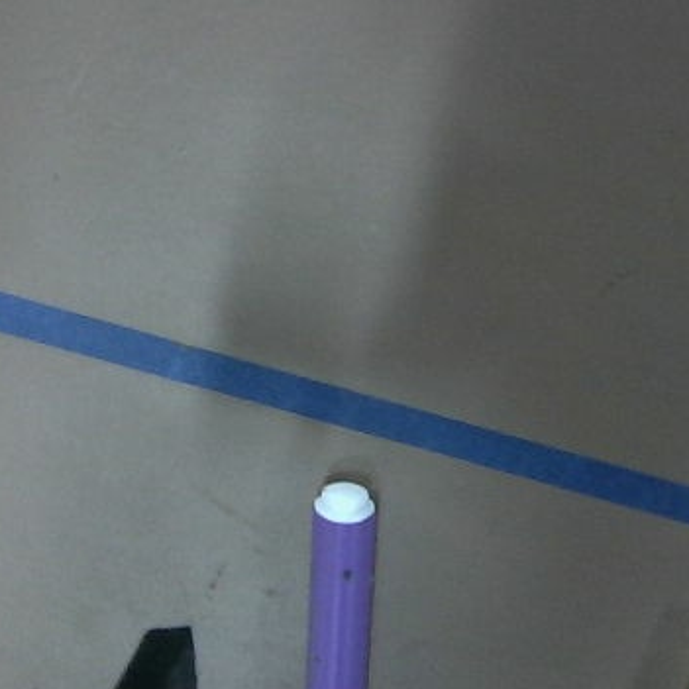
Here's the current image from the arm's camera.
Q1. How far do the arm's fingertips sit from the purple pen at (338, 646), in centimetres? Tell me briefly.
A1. 8.1 centimeters from the fingertips.

